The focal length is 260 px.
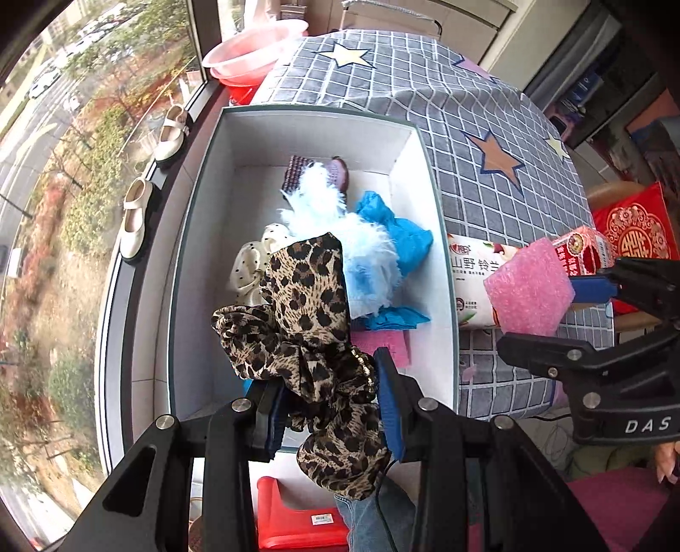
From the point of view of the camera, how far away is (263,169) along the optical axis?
0.950 ft

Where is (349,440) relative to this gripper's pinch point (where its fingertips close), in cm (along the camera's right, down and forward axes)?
(0.7, 2.4, -4.1)

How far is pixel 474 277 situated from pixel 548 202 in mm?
365

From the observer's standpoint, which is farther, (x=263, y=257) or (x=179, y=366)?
(x=263, y=257)

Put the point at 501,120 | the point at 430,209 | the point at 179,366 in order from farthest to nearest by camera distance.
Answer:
the point at 501,120 → the point at 430,209 → the point at 179,366

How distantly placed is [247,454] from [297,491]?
863 millimetres

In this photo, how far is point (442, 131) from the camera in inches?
14.03

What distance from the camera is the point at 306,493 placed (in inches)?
26.19

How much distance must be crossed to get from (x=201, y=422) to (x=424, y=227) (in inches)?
8.84

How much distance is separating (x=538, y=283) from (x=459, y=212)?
0.788ft

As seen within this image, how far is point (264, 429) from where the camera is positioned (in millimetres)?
69

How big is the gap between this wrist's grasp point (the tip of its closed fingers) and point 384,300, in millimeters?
73

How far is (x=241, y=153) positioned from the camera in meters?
0.264

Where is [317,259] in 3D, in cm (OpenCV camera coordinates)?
(-0.6, -1.1, 9.7)

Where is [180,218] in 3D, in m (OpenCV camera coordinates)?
(-0.547, -0.256, 0.793)

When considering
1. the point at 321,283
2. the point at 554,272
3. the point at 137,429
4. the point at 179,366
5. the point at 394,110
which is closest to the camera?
the point at 321,283

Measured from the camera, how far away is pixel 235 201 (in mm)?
275

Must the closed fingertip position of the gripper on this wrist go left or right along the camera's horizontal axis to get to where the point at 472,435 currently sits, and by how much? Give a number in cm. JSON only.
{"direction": "right", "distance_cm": 4.4}

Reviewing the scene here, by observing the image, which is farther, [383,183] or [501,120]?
[501,120]

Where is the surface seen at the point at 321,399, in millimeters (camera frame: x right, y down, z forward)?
(-4, 38, 85)

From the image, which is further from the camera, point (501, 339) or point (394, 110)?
point (394, 110)

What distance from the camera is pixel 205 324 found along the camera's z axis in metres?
0.216

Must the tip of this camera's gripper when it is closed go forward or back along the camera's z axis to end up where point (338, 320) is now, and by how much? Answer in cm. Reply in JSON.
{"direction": "back", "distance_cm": 3.7}

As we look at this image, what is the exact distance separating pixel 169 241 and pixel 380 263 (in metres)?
0.832

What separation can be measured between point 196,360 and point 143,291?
0.627 m

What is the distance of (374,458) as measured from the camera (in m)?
0.085

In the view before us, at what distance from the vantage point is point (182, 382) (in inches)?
6.04
